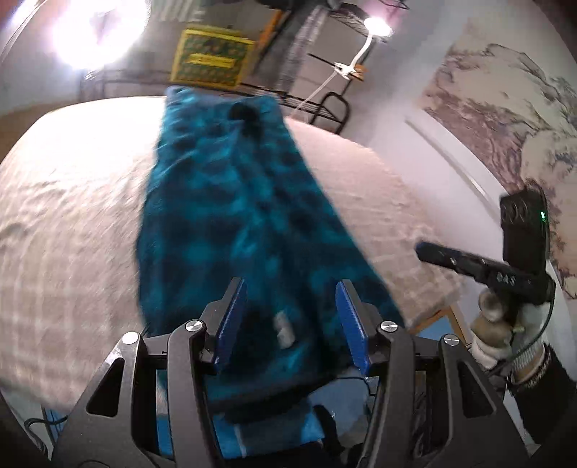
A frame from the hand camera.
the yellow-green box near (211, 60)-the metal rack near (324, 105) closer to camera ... The yellow-green box
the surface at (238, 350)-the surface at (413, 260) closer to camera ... The surface at (238, 350)
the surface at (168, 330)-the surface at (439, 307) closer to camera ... The surface at (168, 330)
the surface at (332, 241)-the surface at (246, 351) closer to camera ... The surface at (246, 351)
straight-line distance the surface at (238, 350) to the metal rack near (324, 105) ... 168 cm
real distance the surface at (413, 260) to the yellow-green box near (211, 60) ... 114 cm
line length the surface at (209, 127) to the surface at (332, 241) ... 28 cm
